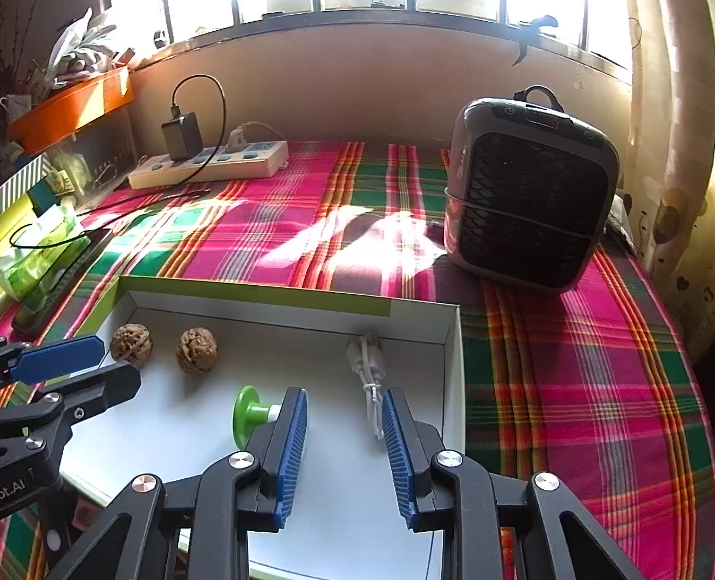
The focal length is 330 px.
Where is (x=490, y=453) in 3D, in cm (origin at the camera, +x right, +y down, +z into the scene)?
(7.1, 8.4, 14.6)

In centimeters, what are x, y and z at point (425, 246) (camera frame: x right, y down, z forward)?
(5.7, -3.7, 26.9)

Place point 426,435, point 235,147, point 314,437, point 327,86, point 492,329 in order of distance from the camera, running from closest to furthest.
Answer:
point 426,435, point 314,437, point 492,329, point 235,147, point 327,86

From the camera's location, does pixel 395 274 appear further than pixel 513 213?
Yes

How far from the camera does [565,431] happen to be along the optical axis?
15.1 centimetres

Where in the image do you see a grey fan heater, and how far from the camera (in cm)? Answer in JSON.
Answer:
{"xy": [530, 187], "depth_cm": 17.7}

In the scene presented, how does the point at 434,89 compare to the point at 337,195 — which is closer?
the point at 337,195

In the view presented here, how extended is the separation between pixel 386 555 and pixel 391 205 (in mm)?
296

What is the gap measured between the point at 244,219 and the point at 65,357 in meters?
0.222

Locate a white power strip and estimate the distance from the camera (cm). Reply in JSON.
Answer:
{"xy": [215, 166], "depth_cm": 37.6}

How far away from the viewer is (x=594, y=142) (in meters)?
0.146

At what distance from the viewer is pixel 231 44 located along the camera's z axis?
1.303 feet

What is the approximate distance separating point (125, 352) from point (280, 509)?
6.51 inches

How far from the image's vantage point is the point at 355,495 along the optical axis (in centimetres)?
13.3

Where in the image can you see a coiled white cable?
[370,374]

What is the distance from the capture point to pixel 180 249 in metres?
0.278

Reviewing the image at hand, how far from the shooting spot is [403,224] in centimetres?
29.5

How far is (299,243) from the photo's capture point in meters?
0.275

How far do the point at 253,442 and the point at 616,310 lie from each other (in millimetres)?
292

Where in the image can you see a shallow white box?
[450, 332]

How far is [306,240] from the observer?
0.916ft
